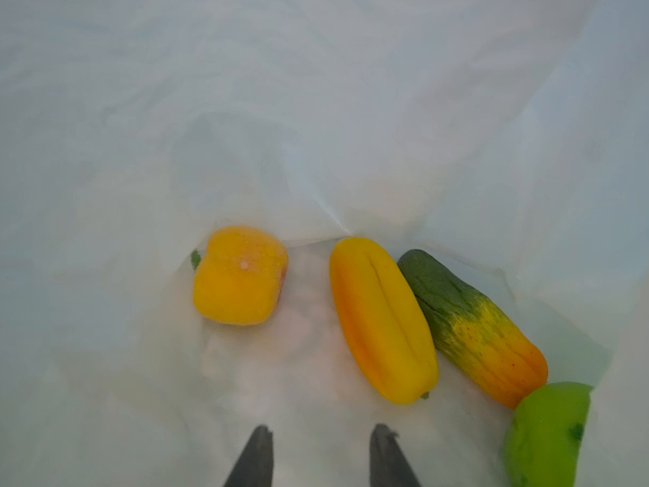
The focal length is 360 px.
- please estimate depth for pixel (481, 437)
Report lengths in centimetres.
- 24.4 centimetres
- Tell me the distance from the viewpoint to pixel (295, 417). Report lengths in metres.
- 0.237 metres
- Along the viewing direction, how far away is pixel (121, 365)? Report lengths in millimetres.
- 245 millimetres
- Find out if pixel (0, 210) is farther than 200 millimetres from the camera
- Yes
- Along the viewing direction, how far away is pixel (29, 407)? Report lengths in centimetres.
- 22.4 centimetres
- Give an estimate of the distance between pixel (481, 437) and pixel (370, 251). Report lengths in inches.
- 5.4 inches
